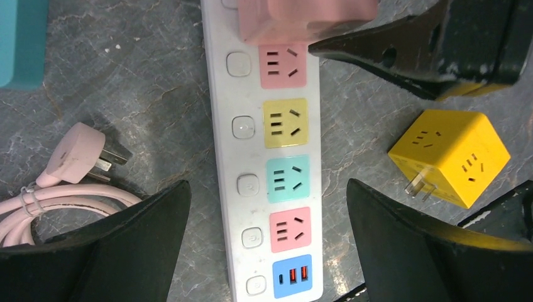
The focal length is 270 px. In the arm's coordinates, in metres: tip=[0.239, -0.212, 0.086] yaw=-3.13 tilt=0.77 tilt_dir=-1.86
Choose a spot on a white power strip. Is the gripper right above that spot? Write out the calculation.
White power strip: at (269, 176)
Spot straight below the gripper: (249, 168)
Offset right in the image ≈ 0.015 m
Offset up in the image ≈ -0.007 m
Image right, in the arm's axes = (cos(yaw), sin(yaw)) = (cos(-3.13), sin(-3.13)) = (-1.000, -0.012)
Image up, in the arm's axes = (-sin(yaw), cos(yaw)) = (0.012, -1.000)
Move = offset right · image right + offset up · image up = 0.015 · (-1.000, -0.012) + (-0.007) · (0.012, -1.000) = (-0.015, 0.007) m
Target = tip + move = (0.239, -0.212) + (-0.015, 0.007) = (0.224, -0.205) m
Length of the move = √((-0.015)² + 0.007²) = 0.017 m
Lined up (within 0.02 m)? 0.017 < 0.02, so yes
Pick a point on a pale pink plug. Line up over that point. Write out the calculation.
Pale pink plug: at (276, 21)
Spot straight below the gripper: (249, 168)
Offset right in the image ≈ 0.003 m
Offset up in the image ≈ 0.082 m
Image right, in the arm's axes = (cos(yaw), sin(yaw)) = (cos(-3.13), sin(-3.13)) = (-1.000, -0.012)
Image up, in the arm's axes = (-sin(yaw), cos(yaw)) = (0.012, -1.000)
Move = offset right · image right + offset up · image up = 0.003 · (-1.000, -0.012) + 0.082 · (0.012, -1.000) = (-0.002, -0.082) m
Target = tip + move = (0.239, -0.212) + (-0.002, -0.082) = (0.237, -0.294) m
Length of the move = √((-0.002)² + (-0.082)²) = 0.082 m
Lined up to begin with (within 0.02 m)? 0.082 ≥ 0.02, so no
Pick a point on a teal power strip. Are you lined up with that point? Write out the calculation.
Teal power strip: at (26, 31)
Spot straight below the gripper: (249, 168)
Offset right in the image ≈ -0.125 m
Offset up in the image ≈ 0.086 m
Image right, in the arm's axes = (cos(yaw), sin(yaw)) = (cos(-3.13), sin(-3.13)) = (-1.000, -0.012)
Image up, in the arm's axes = (-sin(yaw), cos(yaw)) = (0.012, -1.000)
Move = offset right · image right + offset up · image up = -0.125 · (-1.000, -0.012) + 0.086 · (0.012, -1.000) = (0.126, -0.084) m
Target = tip + move = (0.239, -0.212) + (0.126, -0.084) = (0.365, -0.296) m
Length of the move = √(0.126² + (-0.084)²) = 0.151 m
Lined up (within 0.02 m)? 0.151 ≥ 0.02, so no
